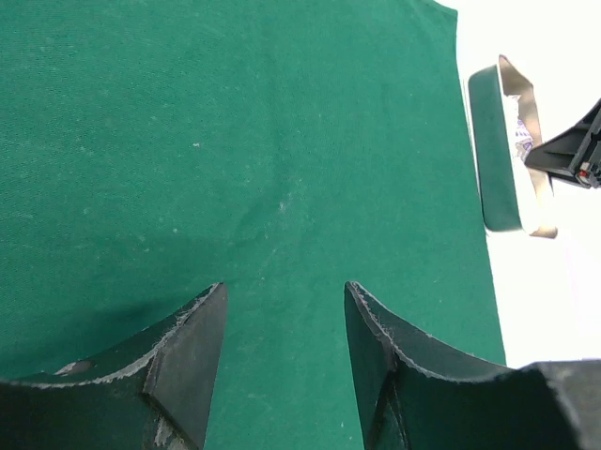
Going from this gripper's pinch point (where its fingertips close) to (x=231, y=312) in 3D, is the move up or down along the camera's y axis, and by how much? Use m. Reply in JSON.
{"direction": "down", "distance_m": 0.021}

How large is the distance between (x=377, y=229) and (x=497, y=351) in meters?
0.242

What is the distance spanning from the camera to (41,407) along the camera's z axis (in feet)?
0.145

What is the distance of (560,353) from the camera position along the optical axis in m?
0.566

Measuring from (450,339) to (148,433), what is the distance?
0.326m

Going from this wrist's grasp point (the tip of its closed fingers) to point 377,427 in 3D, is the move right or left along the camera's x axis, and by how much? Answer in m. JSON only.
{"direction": "right", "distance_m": 0.026}

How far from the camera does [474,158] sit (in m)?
0.446

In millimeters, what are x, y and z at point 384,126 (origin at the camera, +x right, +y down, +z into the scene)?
(68, -89, 320)

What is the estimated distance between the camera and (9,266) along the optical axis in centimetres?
13.5

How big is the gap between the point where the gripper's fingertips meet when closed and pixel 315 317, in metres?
0.092

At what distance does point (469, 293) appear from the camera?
0.382 meters

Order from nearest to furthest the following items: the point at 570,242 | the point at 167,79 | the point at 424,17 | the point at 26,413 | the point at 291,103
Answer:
the point at 26,413 < the point at 167,79 < the point at 291,103 < the point at 424,17 < the point at 570,242

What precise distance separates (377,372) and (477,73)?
46.1 cm

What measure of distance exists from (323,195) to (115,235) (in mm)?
137

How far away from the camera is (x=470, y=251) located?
39.9cm

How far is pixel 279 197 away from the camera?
0.228 m

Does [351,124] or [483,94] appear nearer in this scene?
[351,124]

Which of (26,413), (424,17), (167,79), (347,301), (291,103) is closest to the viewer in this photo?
(26,413)

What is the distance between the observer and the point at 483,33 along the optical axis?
541mm

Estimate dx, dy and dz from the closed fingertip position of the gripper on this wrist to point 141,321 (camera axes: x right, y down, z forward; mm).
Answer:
(-66, 17, 15)

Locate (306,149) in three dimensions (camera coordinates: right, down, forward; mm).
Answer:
(0, -54, 250)

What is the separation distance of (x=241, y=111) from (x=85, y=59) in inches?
3.24

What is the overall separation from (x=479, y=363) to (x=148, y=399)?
65mm

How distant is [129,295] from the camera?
161 mm

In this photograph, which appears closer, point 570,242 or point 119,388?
point 119,388

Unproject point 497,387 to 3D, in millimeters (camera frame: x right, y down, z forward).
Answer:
(22, 18, 41)
